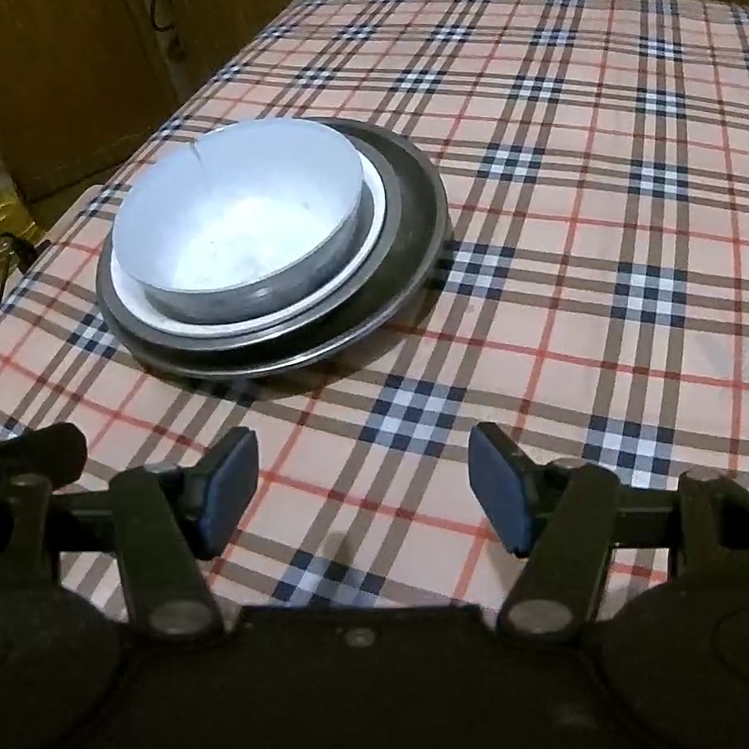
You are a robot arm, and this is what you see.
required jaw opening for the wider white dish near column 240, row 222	12 cm.
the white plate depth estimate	31 cm.
